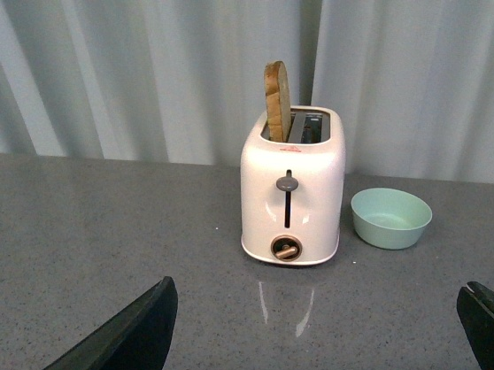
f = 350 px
| the cream two-slot toaster distance (gripper tips) | 28.6 cm. |
